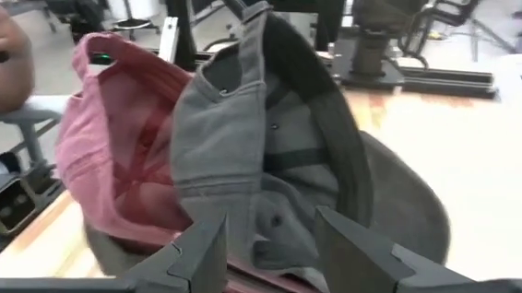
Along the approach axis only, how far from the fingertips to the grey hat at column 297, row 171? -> About 15.9 centimetres.
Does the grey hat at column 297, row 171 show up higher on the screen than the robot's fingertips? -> Yes.
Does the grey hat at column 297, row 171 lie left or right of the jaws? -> Right.
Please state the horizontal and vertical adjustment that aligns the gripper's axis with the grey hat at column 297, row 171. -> 4.0 centimetres right and 4.7 centimetres down.
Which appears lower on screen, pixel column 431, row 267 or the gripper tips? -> Pixel column 431, row 267.
